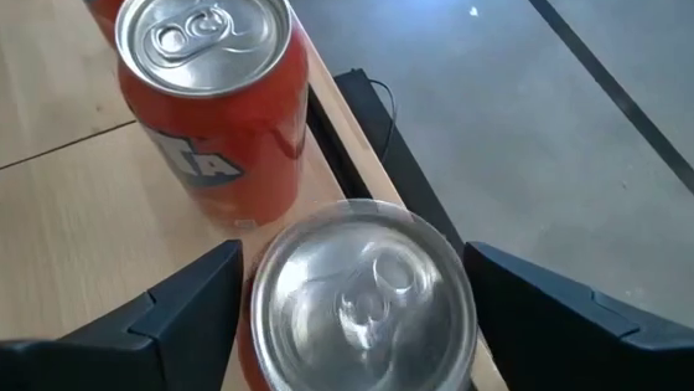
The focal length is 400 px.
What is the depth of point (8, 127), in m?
0.293
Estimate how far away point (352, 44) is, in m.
1.465
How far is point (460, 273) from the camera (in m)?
0.097
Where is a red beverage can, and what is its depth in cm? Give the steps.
Position in the image: (211, 49)
Edge pixels: (125, 95), (305, 95)
Size in pixels = 305 − 125 = 180 px
True size ≈ 5.8 cm
Distance from the camera = focal length × true size ÷ size in pixels = 400 × 5.8 ÷ 180 = 12.9 cm
